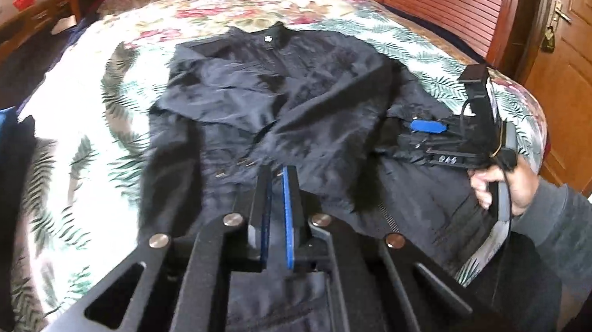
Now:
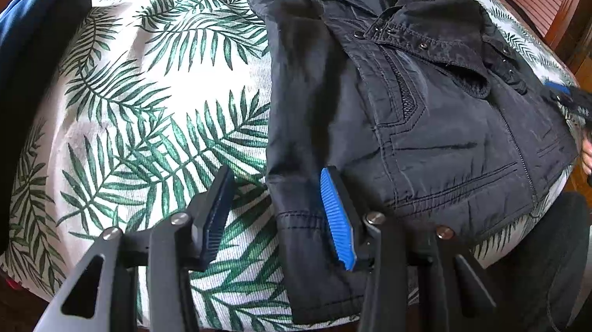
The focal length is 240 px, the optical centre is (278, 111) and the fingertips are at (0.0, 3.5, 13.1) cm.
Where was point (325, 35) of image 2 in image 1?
[185, 185]
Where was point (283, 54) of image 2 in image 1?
[142, 217]
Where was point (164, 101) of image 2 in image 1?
[88, 243]
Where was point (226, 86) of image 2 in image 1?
[121, 235]
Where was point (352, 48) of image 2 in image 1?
[208, 196]
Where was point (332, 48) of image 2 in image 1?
[185, 202]
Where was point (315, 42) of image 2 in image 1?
[172, 197]
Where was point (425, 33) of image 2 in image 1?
[293, 151]
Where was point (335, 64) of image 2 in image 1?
[185, 219]
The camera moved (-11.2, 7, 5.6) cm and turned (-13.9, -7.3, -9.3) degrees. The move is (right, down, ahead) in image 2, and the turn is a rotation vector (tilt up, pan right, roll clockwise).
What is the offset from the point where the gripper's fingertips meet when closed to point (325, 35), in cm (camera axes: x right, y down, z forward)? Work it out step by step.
Match in image 1: (185, 185)
Lens distortion: too large to triangulate
Depth ~ 18.5 cm
Right of the camera ~ 3.8 cm
Down from the camera ~ -6.2 cm
From the fingertips = (right, down, depth) - fingertips = (3.8, -6.2, 18.5) - (0.0, 3.5, 13.1) = (3.8, -9.7, 5.4) cm
Between the fingers? no
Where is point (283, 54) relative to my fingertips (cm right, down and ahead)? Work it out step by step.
Match in image 1: (142, 217)
Lens distortion: too large to triangulate
Depth ~ 15.5 cm
Right of the camera = (x - centre x) * depth / focal length = (283 - 278) * 15.5 / 240 = 0.3 cm
Down from the camera = (y - centre y) * depth / focal length = (54 - 111) * 15.5 / 240 = -3.7 cm
From the fingertips = (right, down, depth) - fingertips = (0.3, -3.7, 15.5) - (0.0, 3.5, 13.1) = (0.3, -7.2, 2.4) cm
Between the fingers? no
